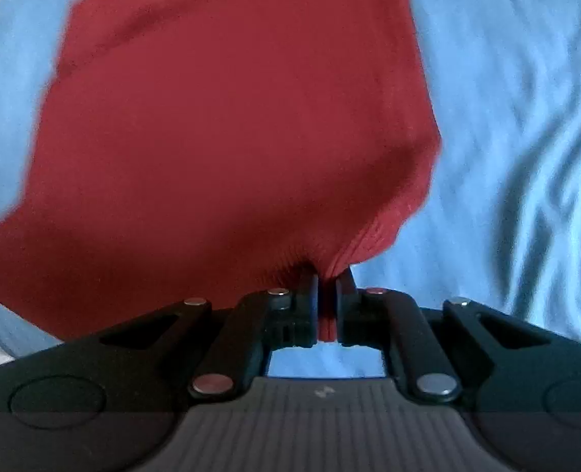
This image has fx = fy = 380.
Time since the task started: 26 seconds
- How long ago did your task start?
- My task started 26 seconds ago.
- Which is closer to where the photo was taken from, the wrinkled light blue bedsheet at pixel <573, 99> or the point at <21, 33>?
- Comparing the wrinkled light blue bedsheet at pixel <573, 99> and the point at <21, 33>, the smaller distance from the camera belongs to the wrinkled light blue bedsheet at pixel <573, 99>.
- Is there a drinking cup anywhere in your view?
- No, I don't see a drinking cup.
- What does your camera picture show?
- It shows a black two-fingered gripper at the edge of a piece of red fabric lying on a wrinkled light blue cloth.
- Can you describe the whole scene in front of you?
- A large piece of plain red fabric is spread over a wrinkled light blue cloth that fills the background. My black gripper reaches in from the bottom of the view, with its two fingertips close together at the lower edge of the red fabric.
